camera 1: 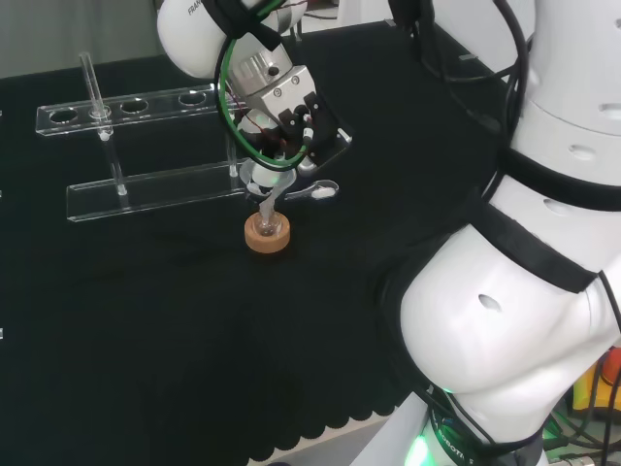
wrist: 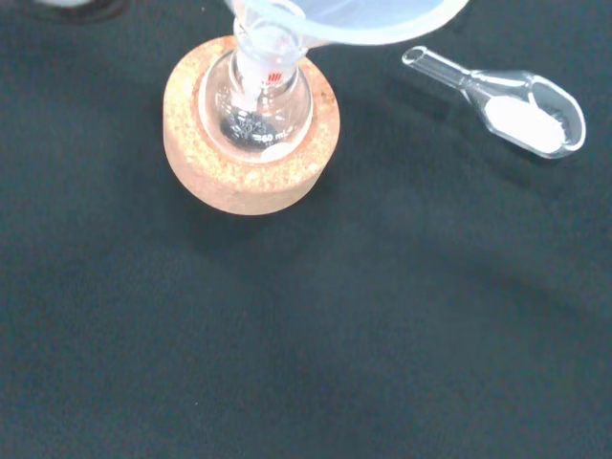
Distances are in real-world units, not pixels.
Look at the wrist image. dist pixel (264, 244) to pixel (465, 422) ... 122 millimeters
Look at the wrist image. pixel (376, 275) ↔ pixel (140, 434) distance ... 125 millimeters
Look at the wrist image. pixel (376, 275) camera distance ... 280 millimeters
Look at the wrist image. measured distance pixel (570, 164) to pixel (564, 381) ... 120 millimeters
